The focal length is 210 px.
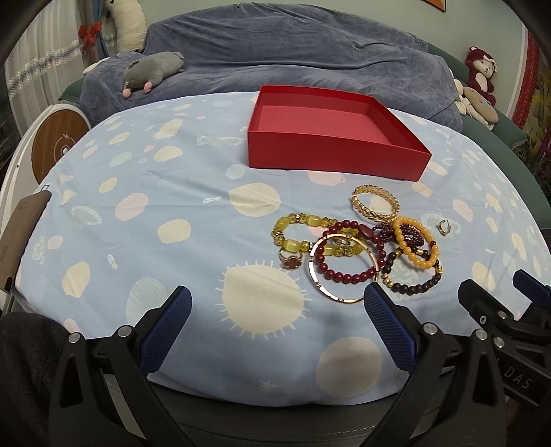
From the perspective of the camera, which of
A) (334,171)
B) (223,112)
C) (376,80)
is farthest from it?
(376,80)

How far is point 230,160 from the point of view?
0.260m

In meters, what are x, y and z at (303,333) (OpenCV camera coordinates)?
(0.019, 0.077, 0.134)

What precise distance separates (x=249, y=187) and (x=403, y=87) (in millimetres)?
1210

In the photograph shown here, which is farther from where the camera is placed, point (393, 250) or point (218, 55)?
point (218, 55)

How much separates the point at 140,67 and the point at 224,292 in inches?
46.70

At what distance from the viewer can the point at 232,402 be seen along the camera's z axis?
4.12 inches

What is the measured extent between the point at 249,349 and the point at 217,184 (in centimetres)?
17.3

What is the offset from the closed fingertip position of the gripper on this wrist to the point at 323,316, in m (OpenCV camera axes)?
(0.035, 0.034, 0.012)

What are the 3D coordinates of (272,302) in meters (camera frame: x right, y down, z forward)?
(-0.002, 0.058, 0.149)

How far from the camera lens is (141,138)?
0.316 meters

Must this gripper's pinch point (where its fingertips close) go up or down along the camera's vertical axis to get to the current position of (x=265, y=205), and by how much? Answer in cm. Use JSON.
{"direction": "up", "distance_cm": 5.2}

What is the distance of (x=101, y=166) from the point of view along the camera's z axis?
26.5cm

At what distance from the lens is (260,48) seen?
949mm

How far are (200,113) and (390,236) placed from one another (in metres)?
0.404

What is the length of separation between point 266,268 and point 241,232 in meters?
0.042

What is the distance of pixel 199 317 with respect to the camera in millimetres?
137

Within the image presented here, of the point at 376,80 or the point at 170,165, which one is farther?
the point at 376,80

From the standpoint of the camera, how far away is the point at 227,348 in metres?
0.124

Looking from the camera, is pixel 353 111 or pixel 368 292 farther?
pixel 353 111

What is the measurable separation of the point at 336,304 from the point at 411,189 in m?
0.197

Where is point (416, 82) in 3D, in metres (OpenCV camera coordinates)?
(0.857, -0.860, 0.865)

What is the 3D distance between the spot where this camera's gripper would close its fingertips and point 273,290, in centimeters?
2.9

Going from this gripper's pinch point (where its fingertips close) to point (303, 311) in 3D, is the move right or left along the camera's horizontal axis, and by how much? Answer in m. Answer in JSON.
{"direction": "right", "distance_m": 0.021}

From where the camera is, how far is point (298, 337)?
5.19 inches

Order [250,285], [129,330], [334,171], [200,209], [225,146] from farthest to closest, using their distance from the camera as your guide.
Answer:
[225,146]
[334,171]
[200,209]
[250,285]
[129,330]

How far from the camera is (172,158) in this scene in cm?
26.6
